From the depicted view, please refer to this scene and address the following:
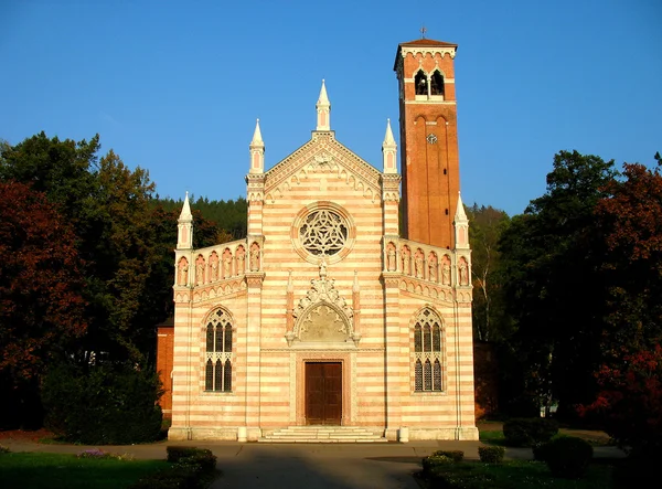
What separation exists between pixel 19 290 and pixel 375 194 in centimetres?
1783

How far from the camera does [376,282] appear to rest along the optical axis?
34781 mm

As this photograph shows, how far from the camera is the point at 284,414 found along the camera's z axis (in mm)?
33594

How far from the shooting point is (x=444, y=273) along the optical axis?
115 ft

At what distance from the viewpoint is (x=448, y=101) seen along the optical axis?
164 ft

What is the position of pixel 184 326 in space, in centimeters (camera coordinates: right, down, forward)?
(-695, 388, 3441)

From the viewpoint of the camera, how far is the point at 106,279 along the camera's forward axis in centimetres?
4909

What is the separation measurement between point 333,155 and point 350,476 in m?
18.1

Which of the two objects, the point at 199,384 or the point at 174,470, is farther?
the point at 199,384

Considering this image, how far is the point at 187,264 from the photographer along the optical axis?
35.1 m

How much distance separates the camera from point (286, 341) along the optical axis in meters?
34.2

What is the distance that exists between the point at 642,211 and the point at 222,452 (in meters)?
20.7

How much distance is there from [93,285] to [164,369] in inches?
298

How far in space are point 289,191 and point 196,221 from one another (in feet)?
87.4

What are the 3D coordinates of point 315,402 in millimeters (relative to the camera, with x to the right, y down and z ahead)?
(-752, 7417, 34000)

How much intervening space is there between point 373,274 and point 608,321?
11046 mm

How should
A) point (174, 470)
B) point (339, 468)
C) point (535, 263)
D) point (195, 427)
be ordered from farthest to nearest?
1. point (535, 263)
2. point (195, 427)
3. point (339, 468)
4. point (174, 470)

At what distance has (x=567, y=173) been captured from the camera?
45562mm

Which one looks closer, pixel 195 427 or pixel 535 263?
pixel 195 427

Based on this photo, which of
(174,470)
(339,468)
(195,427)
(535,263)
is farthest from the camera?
(535,263)

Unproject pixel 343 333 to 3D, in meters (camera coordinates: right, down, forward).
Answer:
(0.60, 4.26, 34.44)

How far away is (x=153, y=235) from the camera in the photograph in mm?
51469

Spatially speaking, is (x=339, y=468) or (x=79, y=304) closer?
(x=339, y=468)
